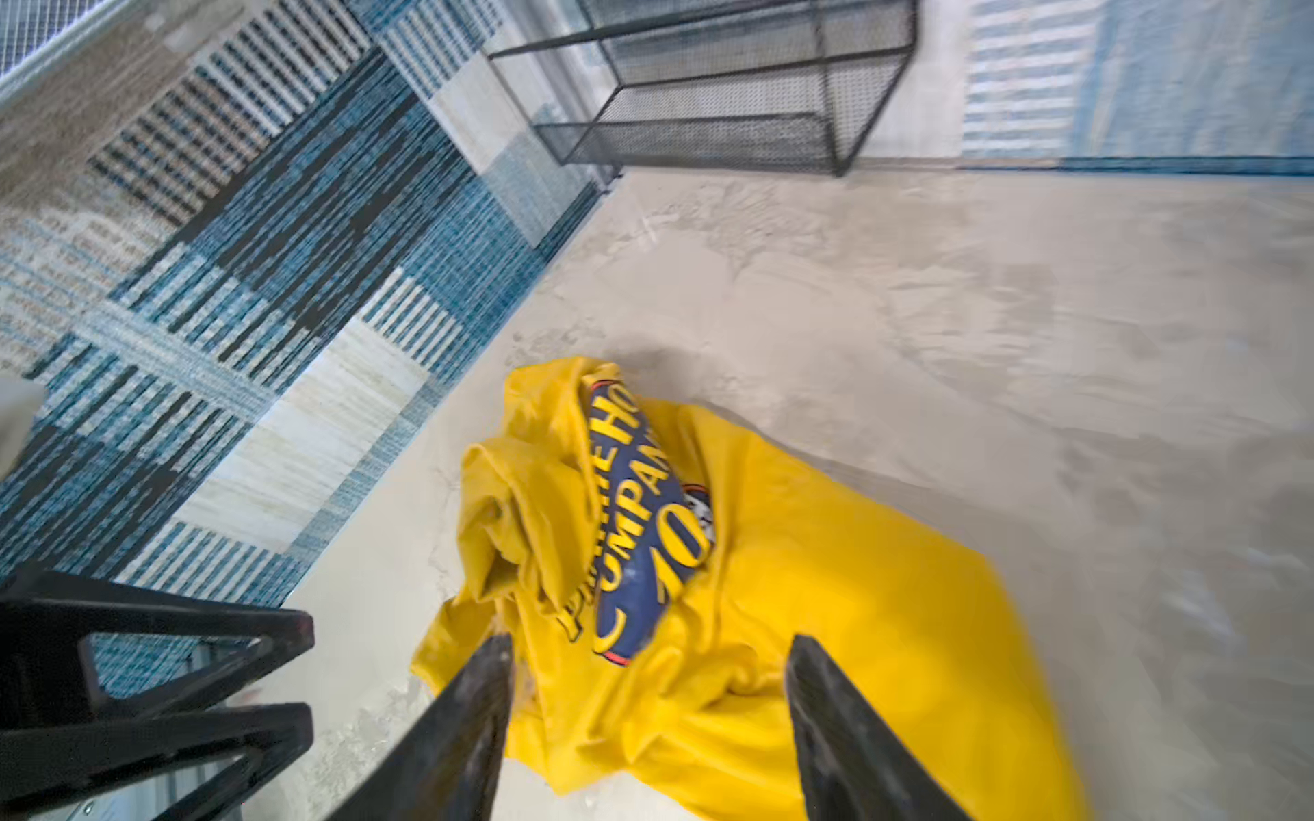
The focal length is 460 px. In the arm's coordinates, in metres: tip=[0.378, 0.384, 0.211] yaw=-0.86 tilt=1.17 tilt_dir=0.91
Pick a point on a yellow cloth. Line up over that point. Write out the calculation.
Yellow cloth: pixel (818, 562)
Going straight down, the gripper lands at: (809, 737)
Error right in the image: about 0.025 m
Error up in the image: about 0.068 m
Image right, in the arm's axes = (cos(yaw), sin(yaw)) = (cos(-0.86), sin(-0.86)) = (0.652, -0.758)
Image up, in the arm's axes = (-sin(yaw), cos(yaw)) = (0.758, 0.652)
Move = error right * image right + error up * image up = 0.025 * (0.652, -0.758) + 0.068 * (0.758, 0.652) = (0.068, 0.025) m
Goal = tip + move = (0.378, 0.384) + (0.068, 0.025) = (0.446, 0.409) m
Distance to move = sqrt(0.068^2 + 0.025^2) = 0.072 m
Lined up already (within 0.02 m)? 0.072 >= 0.02, so no
